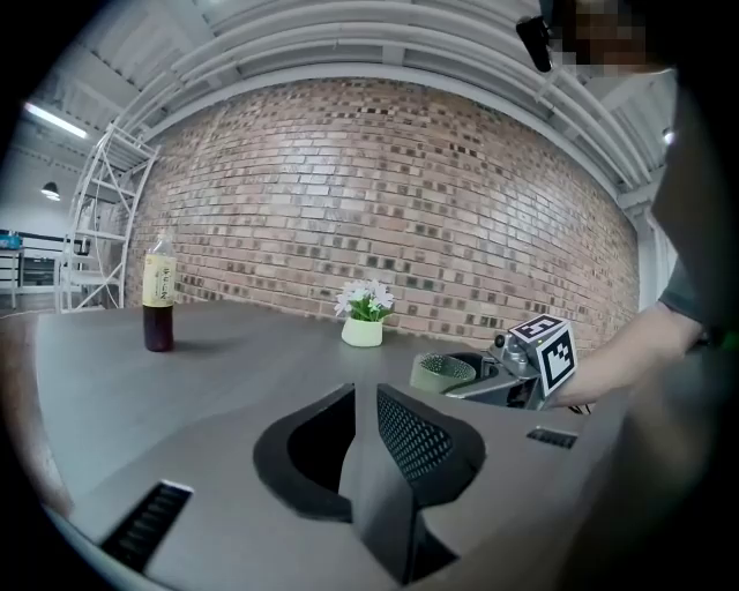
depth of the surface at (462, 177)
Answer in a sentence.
The distance between the lens and the surface at (462, 177) is 73.5 cm.
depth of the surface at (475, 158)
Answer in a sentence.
The distance between the lens and the surface at (475, 158) is 72.9 cm.
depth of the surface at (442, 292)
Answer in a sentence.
The distance between the lens and the surface at (442, 292) is 75.6 cm.
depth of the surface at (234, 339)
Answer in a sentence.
The distance between the lens and the surface at (234, 339) is 35.6 cm.
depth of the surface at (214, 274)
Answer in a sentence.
The distance between the lens and the surface at (214, 274) is 76.7 cm.
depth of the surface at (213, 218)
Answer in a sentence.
The distance between the lens and the surface at (213, 218) is 75.7 cm.
